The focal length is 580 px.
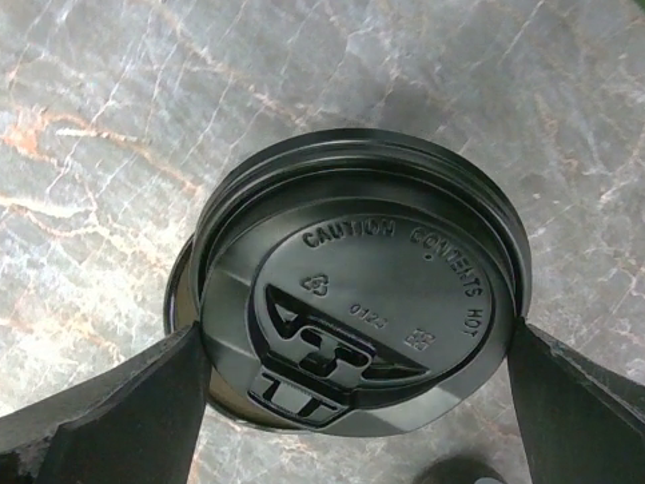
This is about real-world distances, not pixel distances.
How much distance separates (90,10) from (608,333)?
0.302 m

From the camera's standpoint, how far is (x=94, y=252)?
0.839 ft

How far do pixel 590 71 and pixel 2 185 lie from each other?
0.260m

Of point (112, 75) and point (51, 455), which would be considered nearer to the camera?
point (51, 455)

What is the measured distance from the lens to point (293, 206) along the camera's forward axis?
4.82 inches

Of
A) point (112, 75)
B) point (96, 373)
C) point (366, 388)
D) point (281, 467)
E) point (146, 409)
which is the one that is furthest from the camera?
point (281, 467)

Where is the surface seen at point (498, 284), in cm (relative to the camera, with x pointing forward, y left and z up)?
(12.9, -4.0, -1.0)

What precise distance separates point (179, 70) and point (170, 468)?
0.166 m

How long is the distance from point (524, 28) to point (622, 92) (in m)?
0.062

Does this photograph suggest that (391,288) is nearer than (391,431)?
Yes

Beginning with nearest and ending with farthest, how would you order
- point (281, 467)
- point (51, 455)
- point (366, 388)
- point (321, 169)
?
point (51, 455)
point (321, 169)
point (366, 388)
point (281, 467)

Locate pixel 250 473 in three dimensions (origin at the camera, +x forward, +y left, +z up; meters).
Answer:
(0.311, 0.039, -0.126)

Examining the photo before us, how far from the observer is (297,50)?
0.788ft

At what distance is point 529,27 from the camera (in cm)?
25.1

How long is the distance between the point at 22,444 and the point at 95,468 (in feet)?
0.048

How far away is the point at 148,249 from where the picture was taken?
0.259 meters

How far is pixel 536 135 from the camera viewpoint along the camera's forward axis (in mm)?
270

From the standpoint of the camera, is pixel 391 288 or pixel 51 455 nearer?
pixel 51 455

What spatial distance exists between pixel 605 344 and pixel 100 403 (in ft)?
1.002

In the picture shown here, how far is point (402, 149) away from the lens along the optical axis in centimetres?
12.8

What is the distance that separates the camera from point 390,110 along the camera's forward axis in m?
0.254

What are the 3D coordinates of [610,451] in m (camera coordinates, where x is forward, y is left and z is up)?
(0.083, -0.044, -0.032)

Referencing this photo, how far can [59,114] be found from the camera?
0.235 meters
